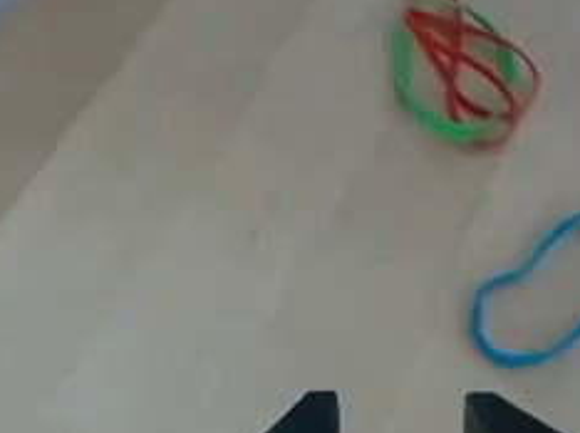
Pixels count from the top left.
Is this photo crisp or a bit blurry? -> A bit blurry
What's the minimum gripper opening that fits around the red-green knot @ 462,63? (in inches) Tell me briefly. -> Edge to edge, the red-green knot @ 462,63 spans 2.4 in.
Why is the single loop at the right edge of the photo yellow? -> It isn't yellow; it's blue.
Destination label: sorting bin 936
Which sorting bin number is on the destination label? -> The label says sorting bin 936.
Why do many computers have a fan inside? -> The fan moves air to keep the parts from getting too hot.
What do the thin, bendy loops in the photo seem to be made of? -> They look like they are made of rubber, like elastic bands.
